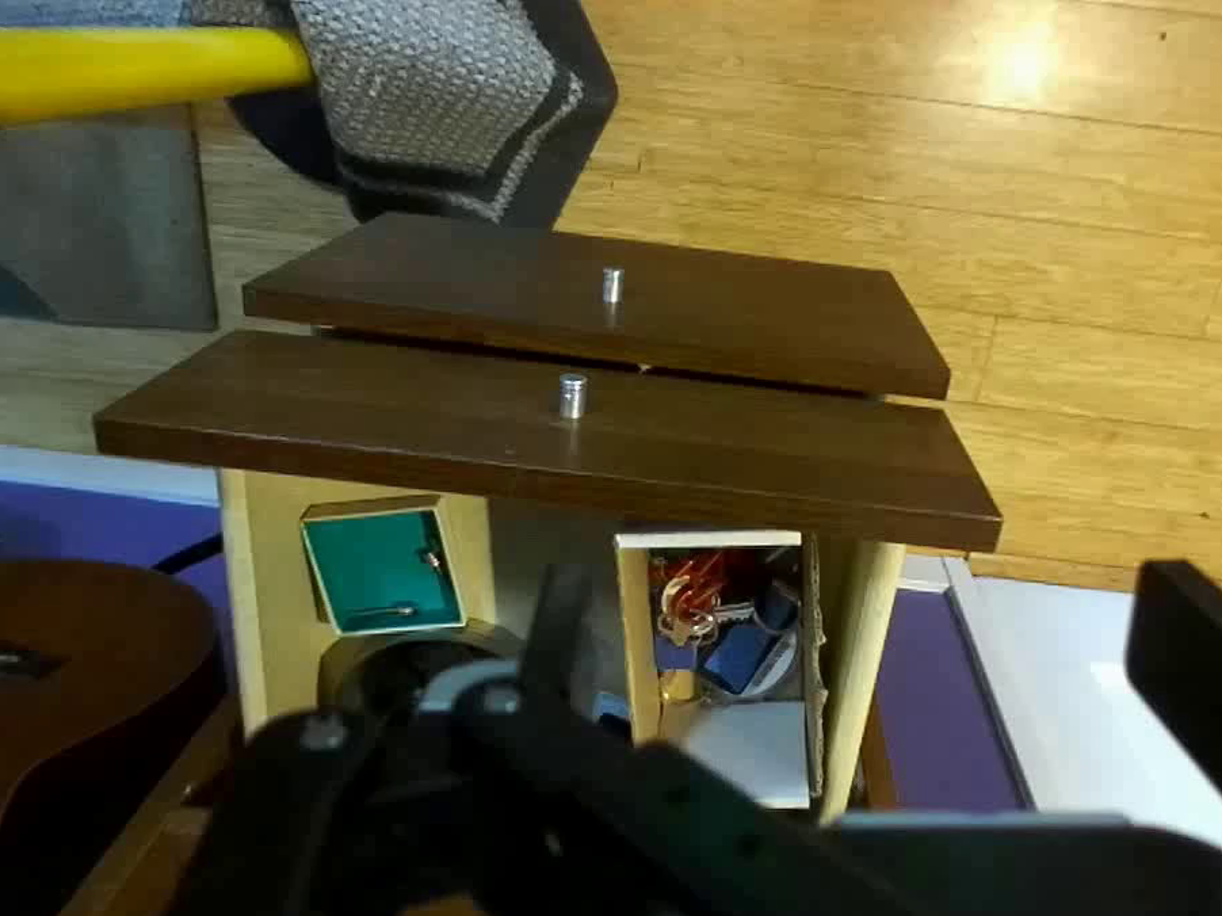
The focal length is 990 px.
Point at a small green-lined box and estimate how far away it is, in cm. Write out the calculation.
Location: (381, 567)
Opposite edges: (312, 572), (450, 559)
Size in pixels = √((450 − 312)² + (572 − 559)²) = 139 px
True size ≈ 7.2 cm
Distance from the camera = focal length × true size ÷ size in pixels = 990 × 7.2 ÷ 139 = 51.3 cm
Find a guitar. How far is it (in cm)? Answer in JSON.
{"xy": [8, 679], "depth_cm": 90.2}
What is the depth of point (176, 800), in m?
0.470
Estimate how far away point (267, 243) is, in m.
1.448
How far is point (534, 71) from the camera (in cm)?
124.7
